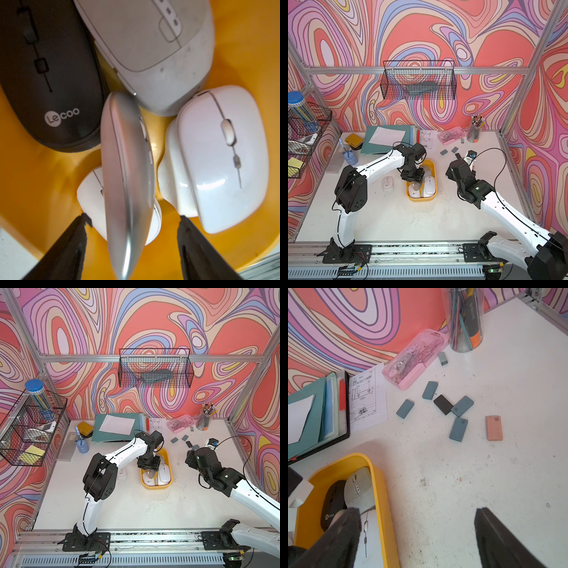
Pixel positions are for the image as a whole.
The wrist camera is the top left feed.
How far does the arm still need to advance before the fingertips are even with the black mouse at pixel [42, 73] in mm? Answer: 30 mm.
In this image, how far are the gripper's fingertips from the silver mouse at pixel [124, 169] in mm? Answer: 38 mm.
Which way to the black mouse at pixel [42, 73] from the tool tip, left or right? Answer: Left.
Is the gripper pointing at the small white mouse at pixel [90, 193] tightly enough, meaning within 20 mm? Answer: No.
